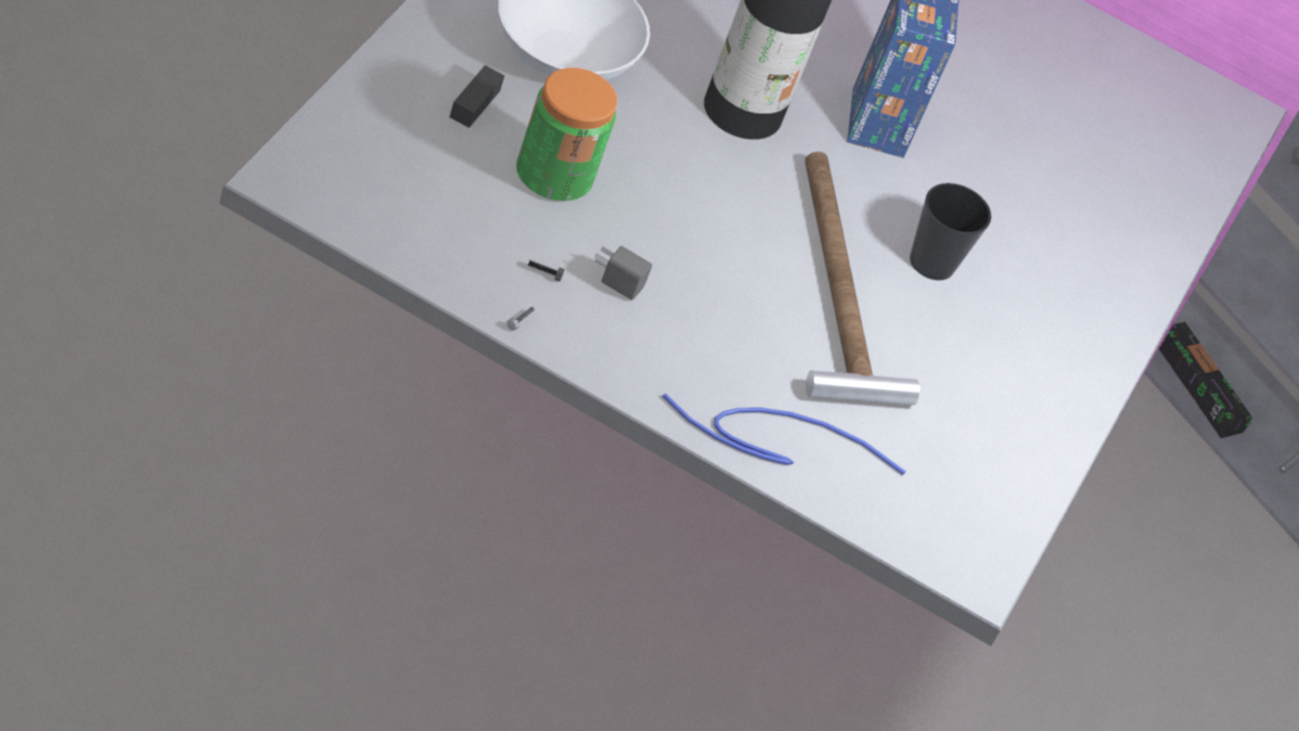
The real-world distance between the jar located at (567, 134) and the cup located at (947, 229) is approximately 40 cm.
In camera coordinates, the spot at pixel (607, 73) has a depth of 304 cm.
From the lens, the bolt located at (547, 270) is about 290 cm away.
From the viewpoint of this photo, the spot at pixel (920, 23) is 303 cm away.
